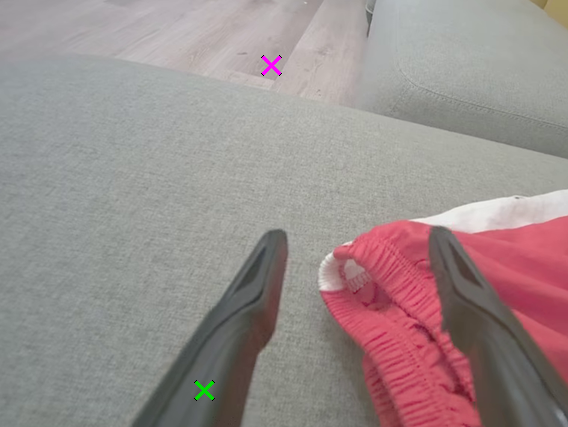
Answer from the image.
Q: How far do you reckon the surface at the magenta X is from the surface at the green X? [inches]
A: ~51.9 inches
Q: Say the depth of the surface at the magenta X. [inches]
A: ~49.9 inches
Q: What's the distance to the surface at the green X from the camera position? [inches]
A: ~2.5 inches
